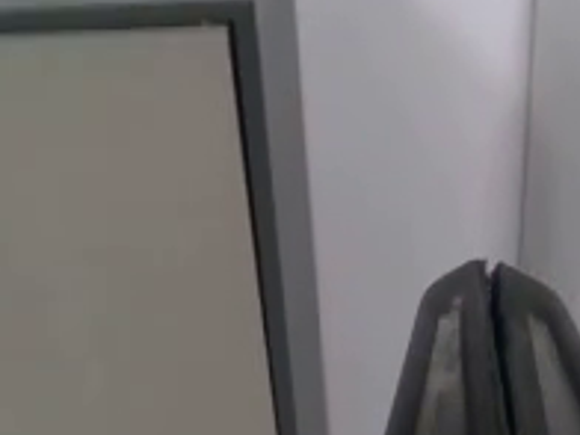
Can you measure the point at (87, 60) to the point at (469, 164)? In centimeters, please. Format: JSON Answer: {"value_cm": 37.1}
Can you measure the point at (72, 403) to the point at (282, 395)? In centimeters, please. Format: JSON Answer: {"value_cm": 11.0}
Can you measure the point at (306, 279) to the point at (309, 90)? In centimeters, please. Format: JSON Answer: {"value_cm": 14.4}
